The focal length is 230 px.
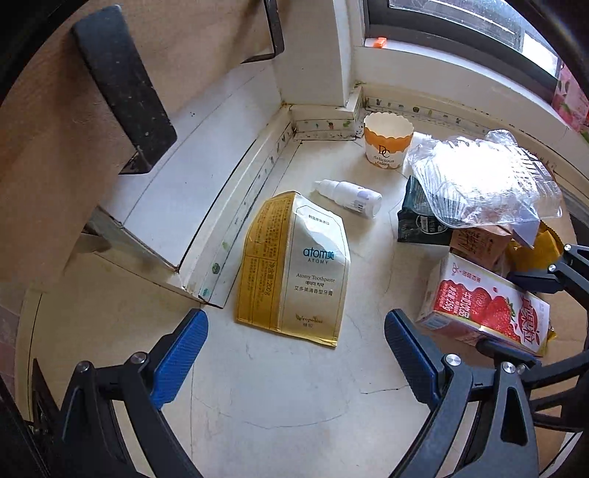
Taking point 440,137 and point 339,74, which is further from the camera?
point 440,137

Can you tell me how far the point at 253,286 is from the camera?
0.179 meters

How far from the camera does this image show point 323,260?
0.551ft

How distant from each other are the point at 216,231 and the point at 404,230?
15.9cm

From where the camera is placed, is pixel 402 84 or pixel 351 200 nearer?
pixel 351 200

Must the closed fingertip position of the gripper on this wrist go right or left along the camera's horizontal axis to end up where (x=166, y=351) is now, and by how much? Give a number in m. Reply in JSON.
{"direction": "left", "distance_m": 0.047}

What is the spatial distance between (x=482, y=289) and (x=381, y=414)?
0.116 metres

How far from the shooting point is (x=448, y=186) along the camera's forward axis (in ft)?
0.411

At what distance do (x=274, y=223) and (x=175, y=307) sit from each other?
0.394 ft

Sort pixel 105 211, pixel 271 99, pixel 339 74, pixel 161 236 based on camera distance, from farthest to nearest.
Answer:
pixel 271 99 → pixel 339 74 → pixel 161 236 → pixel 105 211

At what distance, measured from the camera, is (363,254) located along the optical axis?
18.2 centimetres

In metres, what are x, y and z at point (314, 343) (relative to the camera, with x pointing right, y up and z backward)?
(0.016, -0.069, -0.155)

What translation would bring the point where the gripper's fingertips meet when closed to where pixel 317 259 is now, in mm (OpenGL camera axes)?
(19, 27, -38)

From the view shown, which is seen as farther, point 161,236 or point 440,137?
point 440,137

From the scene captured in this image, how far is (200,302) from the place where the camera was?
183mm

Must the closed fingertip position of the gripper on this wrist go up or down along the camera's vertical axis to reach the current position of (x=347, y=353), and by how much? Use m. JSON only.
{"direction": "down", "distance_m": 0.040}

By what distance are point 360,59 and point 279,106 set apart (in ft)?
0.475

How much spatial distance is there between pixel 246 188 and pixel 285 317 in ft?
0.418

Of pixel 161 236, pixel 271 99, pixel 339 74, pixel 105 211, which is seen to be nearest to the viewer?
pixel 105 211

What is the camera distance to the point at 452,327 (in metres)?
0.125

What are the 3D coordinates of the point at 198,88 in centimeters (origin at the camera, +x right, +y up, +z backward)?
(-6.6, 11.3, -12.0)

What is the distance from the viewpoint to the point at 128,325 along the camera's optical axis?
0.180 m

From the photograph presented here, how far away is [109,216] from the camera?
9.4 cm

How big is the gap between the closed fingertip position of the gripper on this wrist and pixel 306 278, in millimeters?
43

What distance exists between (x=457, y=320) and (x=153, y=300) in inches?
10.19

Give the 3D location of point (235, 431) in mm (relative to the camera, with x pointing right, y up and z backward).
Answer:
(-44, -140, -127)

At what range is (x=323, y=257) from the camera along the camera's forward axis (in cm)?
16.8
